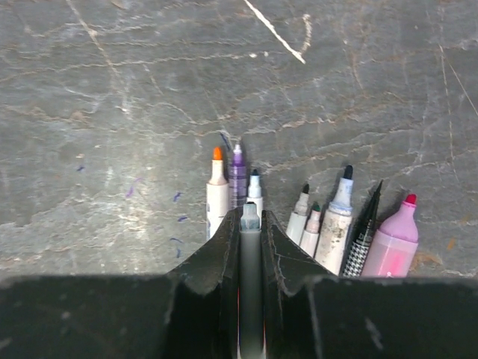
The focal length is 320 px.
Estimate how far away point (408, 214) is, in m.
0.177
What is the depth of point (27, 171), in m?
0.188
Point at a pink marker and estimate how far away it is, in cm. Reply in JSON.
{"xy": [396, 242], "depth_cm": 17.6}
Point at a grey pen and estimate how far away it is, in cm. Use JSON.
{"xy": [250, 254], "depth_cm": 11.5}
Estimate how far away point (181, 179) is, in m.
0.187
